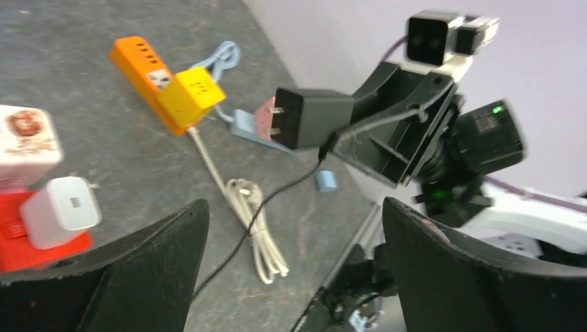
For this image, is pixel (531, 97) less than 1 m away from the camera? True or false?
True

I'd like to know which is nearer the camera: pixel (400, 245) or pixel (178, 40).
Pixel (400, 245)

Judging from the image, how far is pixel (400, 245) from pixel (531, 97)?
0.700 m

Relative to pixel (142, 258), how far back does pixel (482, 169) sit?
0.218 m

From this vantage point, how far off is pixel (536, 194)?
0.377 m

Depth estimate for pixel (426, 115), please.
0.238 m

